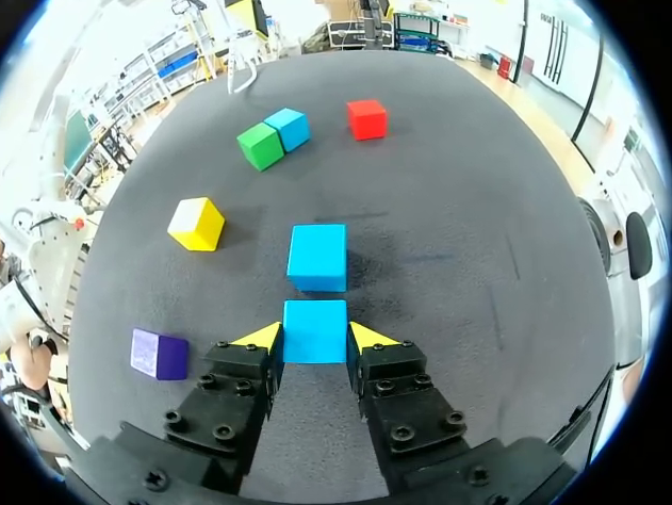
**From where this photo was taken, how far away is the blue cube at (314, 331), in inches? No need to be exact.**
4 inches

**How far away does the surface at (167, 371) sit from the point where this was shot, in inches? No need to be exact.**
4 inches

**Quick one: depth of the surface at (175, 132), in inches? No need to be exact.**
11 inches

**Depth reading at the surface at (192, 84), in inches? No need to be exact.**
105 inches

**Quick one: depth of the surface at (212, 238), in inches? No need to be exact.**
6 inches

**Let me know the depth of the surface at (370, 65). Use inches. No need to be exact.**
12 inches

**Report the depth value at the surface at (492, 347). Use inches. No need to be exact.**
4 inches

